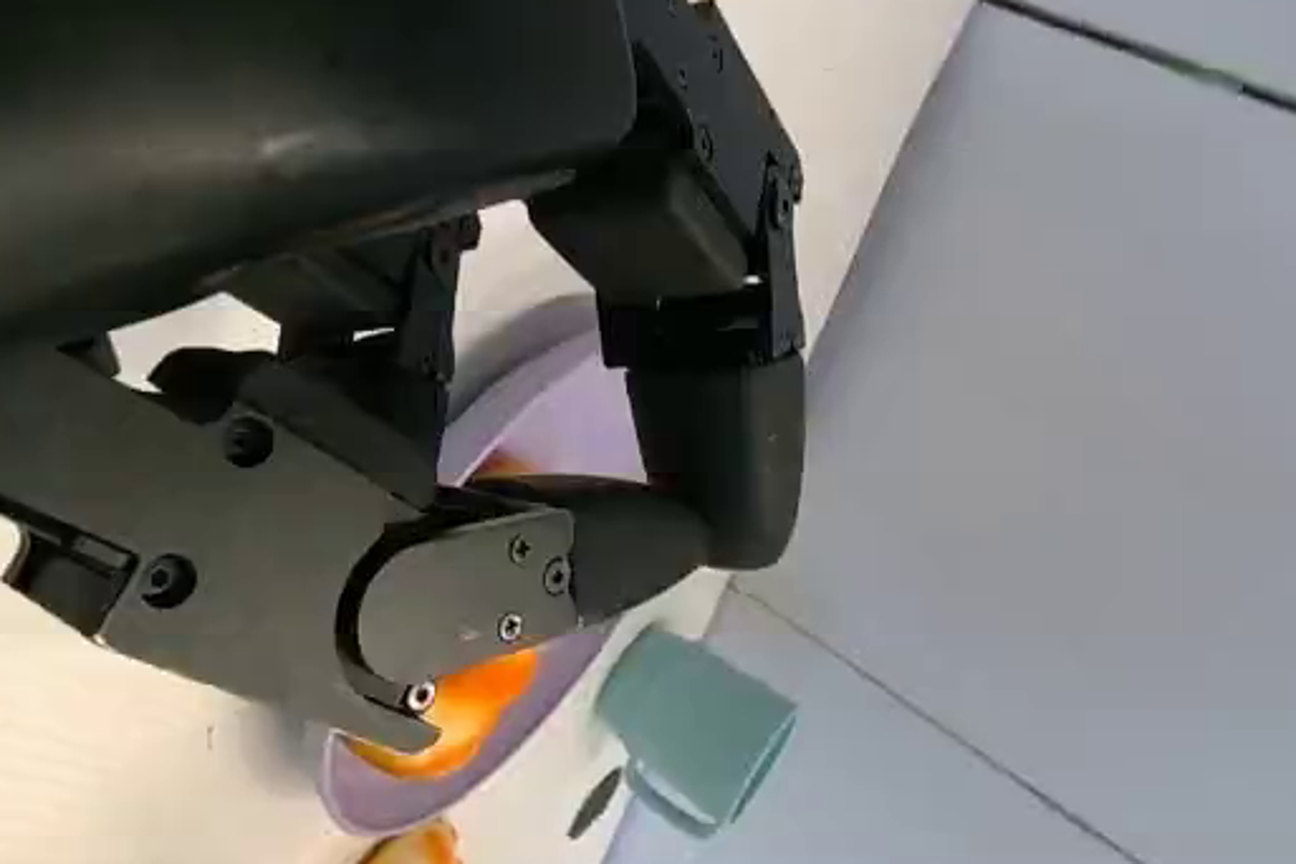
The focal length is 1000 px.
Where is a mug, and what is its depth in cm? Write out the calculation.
Location: (696, 731)
Edge pixels: (608, 677), (761, 780)
Apparent size = √((761 − 608)² + (780 − 677)²) = 184 px
True size ≈ 9.8 cm
Depth = focal length × true size / apparent size = 1000 × 9.8 / 184 = 53.3 cm
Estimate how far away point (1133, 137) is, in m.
0.497
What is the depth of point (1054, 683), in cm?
55.2
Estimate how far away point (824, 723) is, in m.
0.641
